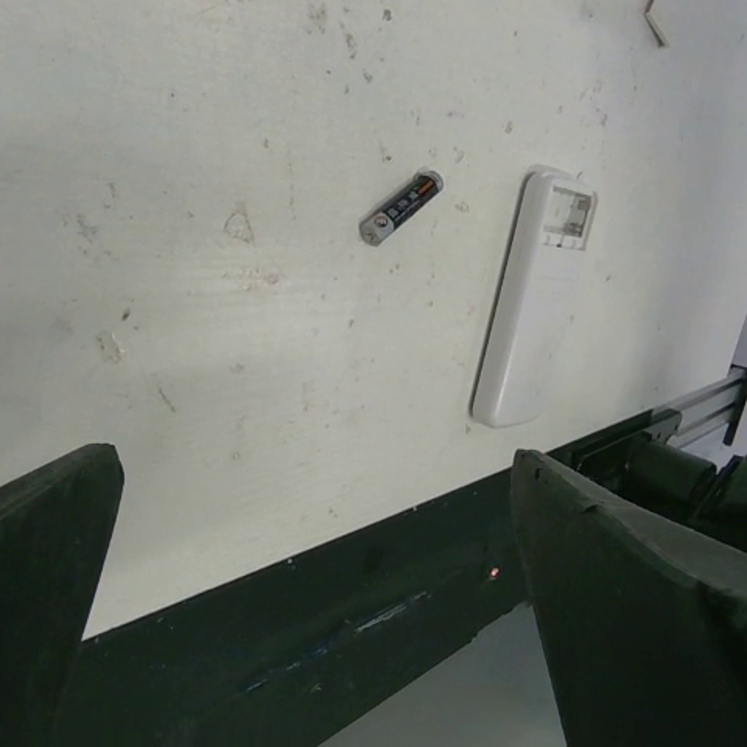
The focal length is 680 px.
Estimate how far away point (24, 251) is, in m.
0.18
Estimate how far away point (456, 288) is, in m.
0.32
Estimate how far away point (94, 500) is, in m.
0.13
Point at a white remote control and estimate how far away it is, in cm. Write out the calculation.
Location: (548, 245)
Edges: (506, 425), (567, 174)
Apparent size = √((567 - 506)² + (425 - 174)²) = 258 px
Physical size ≈ 13.4 cm
Distance = focal length · physical size / apparent size = 680 · 13.4 / 258 = 35.3 cm
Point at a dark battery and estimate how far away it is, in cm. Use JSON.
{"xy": [420, 190], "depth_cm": 27.0}
